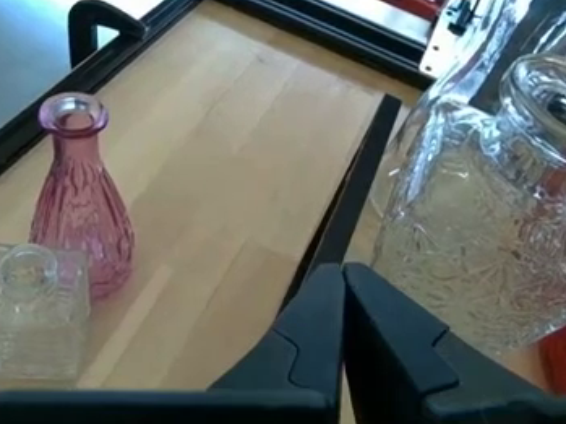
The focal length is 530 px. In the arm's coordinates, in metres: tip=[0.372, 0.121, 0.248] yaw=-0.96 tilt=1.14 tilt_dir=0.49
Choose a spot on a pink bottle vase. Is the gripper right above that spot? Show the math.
Pink bottle vase: pixel (80, 221)
Going straight down, the gripper lands: below the image
Error right in the image ~ -0.096 m
Error up in the image ~ 0.147 m
Image right, in the arm's axes = (cos(yaw), sin(yaw)) = (cos(-0.96), sin(-0.96)) = (0.574, -0.819)
Image up, in the arm's axes = (-sin(yaw), cos(yaw)) = (0.819, 0.574)
Move = error right * image right + error up * image up = -0.096 * (0.574, -0.819) + 0.147 * (0.819, 0.574) = (0.065, 0.163) m
Target = tip + move = (0.372, 0.121) + (0.065, 0.163) = (0.437, 0.284) m
Distance to move = sqrt(0.065**2 + 0.163**2) = 0.175 m
Lined up (within 0.02 m)? 0.175 >= 0.02, so no
